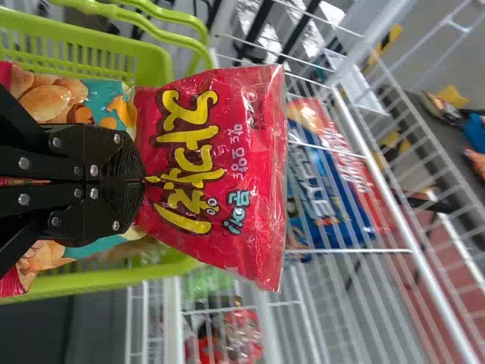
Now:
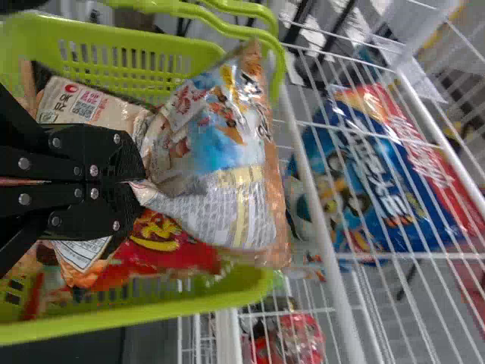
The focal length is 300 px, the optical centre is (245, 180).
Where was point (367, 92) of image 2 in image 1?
[304, 105]
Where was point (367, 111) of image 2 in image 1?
[302, 122]
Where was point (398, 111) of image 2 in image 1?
[331, 124]
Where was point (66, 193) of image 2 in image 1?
on the gripper
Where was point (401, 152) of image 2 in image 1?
[329, 161]
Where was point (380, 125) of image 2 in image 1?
[313, 136]
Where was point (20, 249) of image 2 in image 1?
on the gripper
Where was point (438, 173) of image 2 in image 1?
[360, 179]
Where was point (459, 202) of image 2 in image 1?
[375, 205]
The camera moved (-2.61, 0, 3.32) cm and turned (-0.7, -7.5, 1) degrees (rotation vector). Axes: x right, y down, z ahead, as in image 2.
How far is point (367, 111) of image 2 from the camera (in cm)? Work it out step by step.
In image 1: (302, 122)
Lens distortion: small
Without the rotation = (302, 122) rotated by (0.7, 7.5, -1) degrees = (343, 115)
Parallax in x = 343 - 367 = -24 px
Pixels from centre = 343 - 245 = 98 px
Depth = (focal length * move right - pixels from centre * move ahead) / parallax = (300 * (-2.61) - 98 * 3.32) / (-24) = (-783 - 325.36) / (-24) = -1108.36 / (-24) = 46.2 cm
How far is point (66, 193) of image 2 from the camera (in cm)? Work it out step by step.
In image 1: it moves with the camera, so can't triangulate
Depth by eye ≈ 12.0 cm
